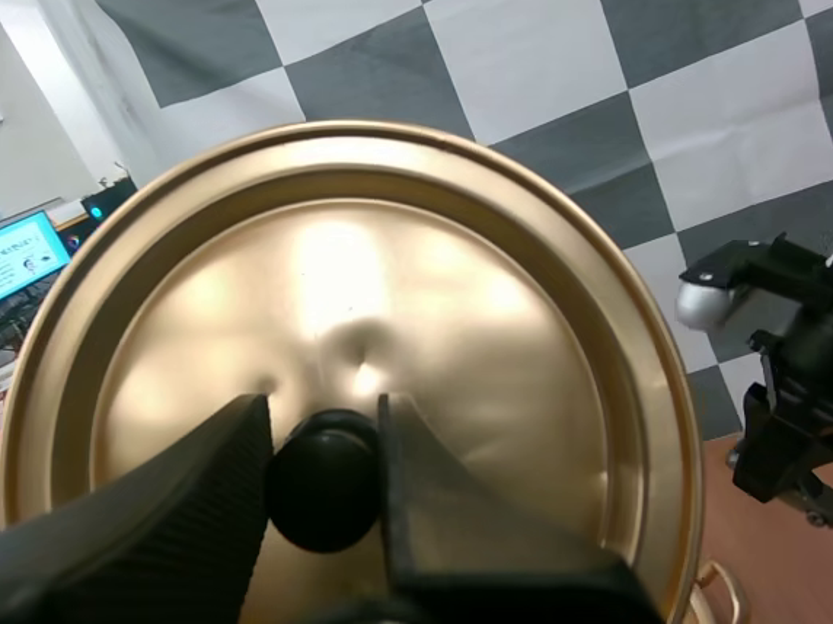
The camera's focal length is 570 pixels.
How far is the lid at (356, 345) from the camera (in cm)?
14.6
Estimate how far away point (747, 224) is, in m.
0.575
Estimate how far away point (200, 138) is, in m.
0.629
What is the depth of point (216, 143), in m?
0.628
